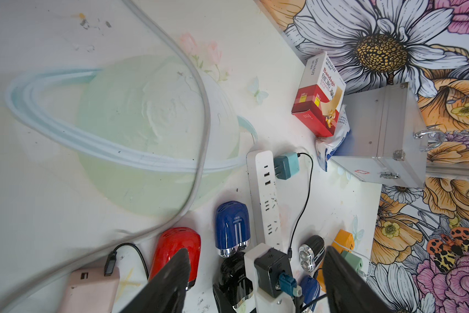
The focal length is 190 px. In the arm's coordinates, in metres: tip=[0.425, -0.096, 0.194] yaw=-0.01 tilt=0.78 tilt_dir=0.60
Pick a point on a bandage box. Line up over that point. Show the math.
Bandage box: pixel (316, 108)
Going straight down, the gripper lands at: (168, 189)
Gap right in the image ≈ 0.267 m
Gap up in the image ≈ 0.120 m
Image right, in the arm's axes = (cos(yaw), sin(yaw)) = (cos(-0.01), sin(-0.01)) = (1.000, -0.010)
Image up, in the arm's axes = (-sin(yaw), cos(yaw)) = (0.010, 1.000)
Move = gap right * image right + gap up * image up = 0.267 * (1.000, -0.010) + 0.120 * (0.010, 1.000) = (0.268, 0.117) m
Target = tip + move = (0.425, -0.096) + (0.268, 0.117) = (0.693, 0.021) m
Length of the move = sqrt(0.268^2 + 0.117^2) = 0.292 m
Lined up already (within 0.02 m)? 0.292 >= 0.02, so no
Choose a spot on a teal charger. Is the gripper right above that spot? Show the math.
Teal charger: pixel (285, 162)
Going straight down, the gripper lands at: (168, 189)
Gap right in the image ≈ 0.196 m
Gap up in the image ≈ 0.022 m
Image right, in the arm's axes = (cos(yaw), sin(yaw)) = (cos(-0.01), sin(-0.01)) = (1.000, -0.010)
Image up, in the arm's axes = (-sin(yaw), cos(yaw)) = (0.010, 1.000)
Move = gap right * image right + gap up * image up = 0.196 * (1.000, -0.010) + 0.022 * (0.010, 1.000) = (0.196, 0.020) m
Target = tip + move = (0.425, -0.096) + (0.196, 0.020) = (0.621, -0.076) m
Length of the move = sqrt(0.196^2 + 0.020^2) = 0.197 m
Lined up (within 0.02 m)? 0.197 >= 0.02, so no
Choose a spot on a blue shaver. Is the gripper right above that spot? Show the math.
Blue shaver: pixel (232, 217)
Going straight down, the gripper lands at: (168, 189)
Gap right in the image ≈ 0.076 m
Gap up in the image ≈ -0.043 m
Image right, in the arm's axes = (cos(yaw), sin(yaw)) = (cos(-0.01), sin(-0.01)) = (1.000, -0.010)
Image up, in the arm's axes = (-sin(yaw), cos(yaw)) = (0.010, 1.000)
Move = gap right * image right + gap up * image up = 0.076 * (1.000, -0.010) + (-0.043) * (0.010, 1.000) = (0.076, -0.044) m
Target = tip + move = (0.425, -0.096) + (0.076, -0.044) = (0.501, -0.140) m
Length of the move = sqrt(0.076^2 + (-0.044)^2) = 0.088 m
Lined up (within 0.02 m)? 0.088 >= 0.02, so no
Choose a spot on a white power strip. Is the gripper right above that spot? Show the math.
White power strip: pixel (259, 158)
Going straight down, the gripper lands at: (168, 189)
Gap right in the image ≈ 0.135 m
Gap up in the image ≈ 0.032 m
Image right, in the arm's axes = (cos(yaw), sin(yaw)) = (cos(-0.01), sin(-0.01)) = (1.000, -0.010)
Image up, in the arm's axes = (-sin(yaw), cos(yaw)) = (0.010, 1.000)
Move = gap right * image right + gap up * image up = 0.135 * (1.000, -0.010) + 0.032 * (0.010, 1.000) = (0.135, 0.031) m
Target = tip + move = (0.425, -0.096) + (0.135, 0.031) = (0.560, -0.065) m
Length of the move = sqrt(0.135^2 + 0.031^2) = 0.139 m
Lined up (within 0.02 m)? 0.139 >= 0.02, so no
